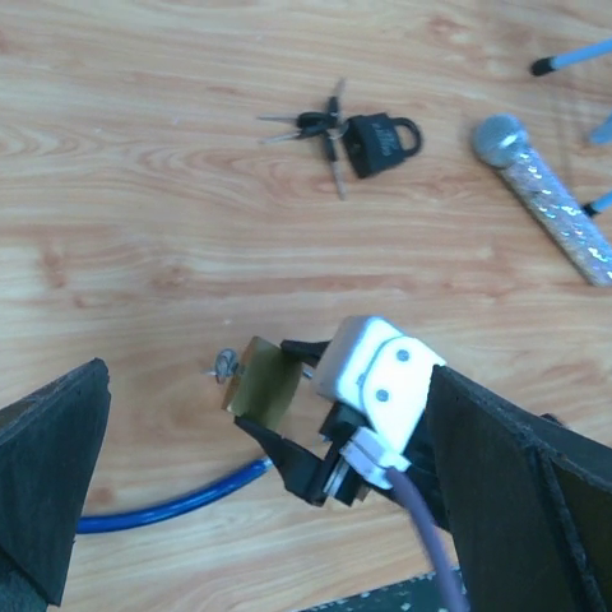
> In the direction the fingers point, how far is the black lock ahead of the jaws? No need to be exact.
0.35 m
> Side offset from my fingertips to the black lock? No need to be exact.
0.10 m right
